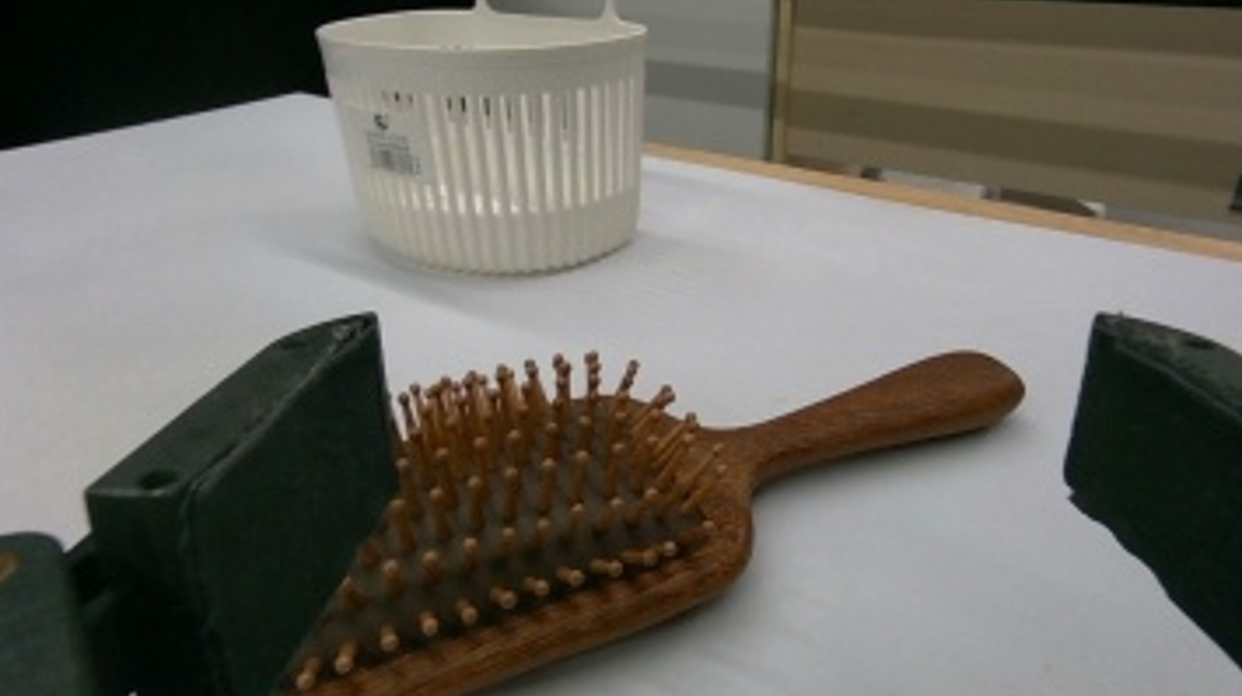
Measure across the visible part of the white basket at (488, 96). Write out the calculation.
True size ≈ 13.9 cm
Edges: (344, 134), (643, 59)
Size in pixels = √((643 - 344)² + (134 - 59)²) = 308 px
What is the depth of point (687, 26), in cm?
157.6
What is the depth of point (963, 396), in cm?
23.1
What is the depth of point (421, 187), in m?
0.329
